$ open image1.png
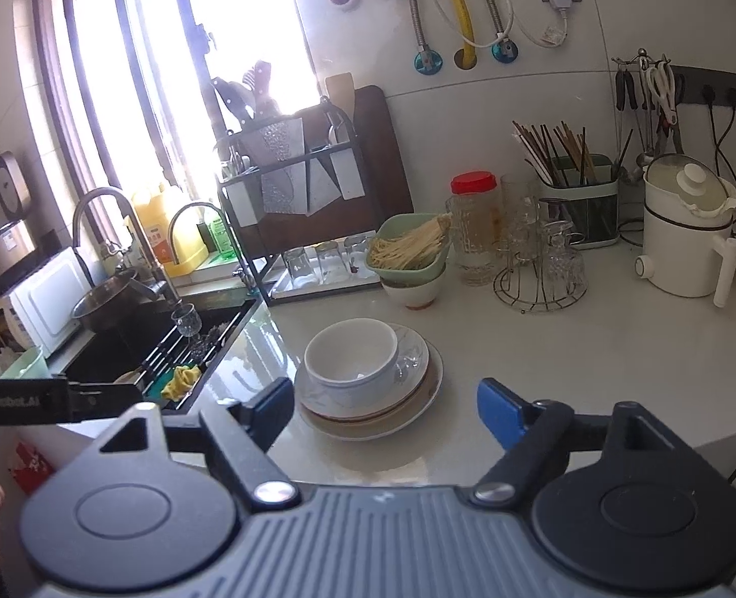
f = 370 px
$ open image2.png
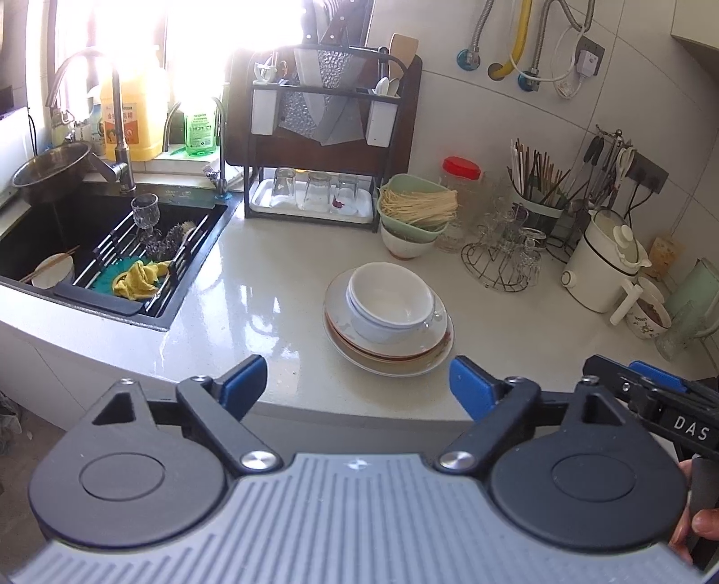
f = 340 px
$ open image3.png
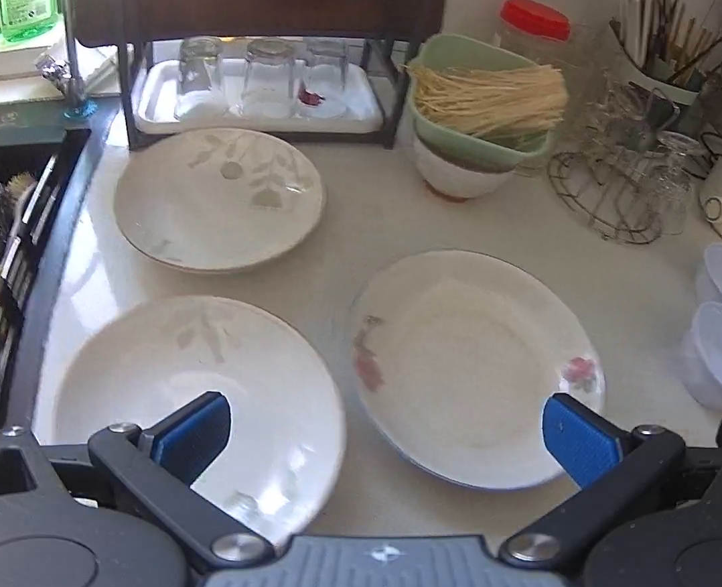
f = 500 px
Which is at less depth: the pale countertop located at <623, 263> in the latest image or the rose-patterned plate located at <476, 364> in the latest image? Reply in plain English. The nearer one is the rose-patterned plate.
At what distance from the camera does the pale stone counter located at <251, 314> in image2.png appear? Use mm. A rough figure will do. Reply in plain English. About 504 mm.
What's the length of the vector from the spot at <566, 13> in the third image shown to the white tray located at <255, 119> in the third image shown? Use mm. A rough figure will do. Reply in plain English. Somewhere around 453 mm.
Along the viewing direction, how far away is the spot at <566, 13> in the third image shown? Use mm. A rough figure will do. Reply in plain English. Its depth is about 581 mm.
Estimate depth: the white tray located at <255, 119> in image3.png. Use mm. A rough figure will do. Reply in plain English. About 510 mm from the camera.
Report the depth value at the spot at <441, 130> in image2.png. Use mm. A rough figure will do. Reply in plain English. Depth: 734 mm.
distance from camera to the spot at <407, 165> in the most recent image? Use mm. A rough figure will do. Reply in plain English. It's 536 mm away.
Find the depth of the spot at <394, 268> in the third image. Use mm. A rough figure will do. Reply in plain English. 391 mm.
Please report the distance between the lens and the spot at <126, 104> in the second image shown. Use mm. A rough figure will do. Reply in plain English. Roughly 635 mm.
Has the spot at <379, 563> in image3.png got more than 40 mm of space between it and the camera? Yep.
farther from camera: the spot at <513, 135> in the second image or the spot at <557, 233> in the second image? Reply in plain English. It would be the spot at <557, 233> in the second image.
